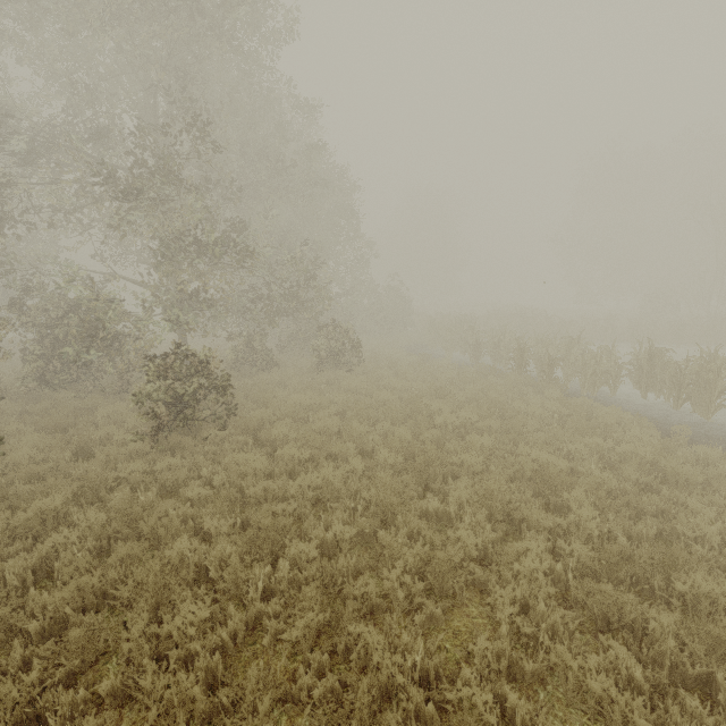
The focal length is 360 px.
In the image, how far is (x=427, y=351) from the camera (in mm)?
22359

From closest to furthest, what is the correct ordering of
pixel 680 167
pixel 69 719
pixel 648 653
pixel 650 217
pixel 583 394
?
pixel 69 719 < pixel 648 653 < pixel 583 394 < pixel 680 167 < pixel 650 217

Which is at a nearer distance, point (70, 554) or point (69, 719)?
point (69, 719)

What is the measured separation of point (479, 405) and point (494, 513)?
17.0ft

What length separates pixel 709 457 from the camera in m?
7.28

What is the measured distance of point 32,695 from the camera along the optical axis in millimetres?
3289

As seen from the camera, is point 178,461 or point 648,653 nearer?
point 648,653

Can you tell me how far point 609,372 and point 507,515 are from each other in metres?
9.16

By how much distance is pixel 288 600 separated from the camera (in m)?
4.38

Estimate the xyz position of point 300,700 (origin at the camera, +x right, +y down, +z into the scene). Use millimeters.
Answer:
(-593, 3181, 3422)

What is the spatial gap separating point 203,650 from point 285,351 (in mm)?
17022

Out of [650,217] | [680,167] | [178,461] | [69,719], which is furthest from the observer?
[650,217]

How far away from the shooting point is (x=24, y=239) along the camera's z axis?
21625 mm

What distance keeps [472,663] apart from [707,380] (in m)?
11.1

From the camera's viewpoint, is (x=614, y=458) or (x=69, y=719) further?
(x=614, y=458)

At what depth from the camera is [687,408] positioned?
37.2ft

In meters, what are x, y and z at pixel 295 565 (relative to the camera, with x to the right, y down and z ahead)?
(-0.93, 2.78, 4.98)

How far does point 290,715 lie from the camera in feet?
10.8

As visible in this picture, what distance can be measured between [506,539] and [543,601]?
54.4 inches

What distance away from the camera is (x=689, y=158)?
34.8m

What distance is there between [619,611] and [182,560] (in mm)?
5309

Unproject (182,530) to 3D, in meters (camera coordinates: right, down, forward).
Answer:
(-2.72, 2.52, 5.46)
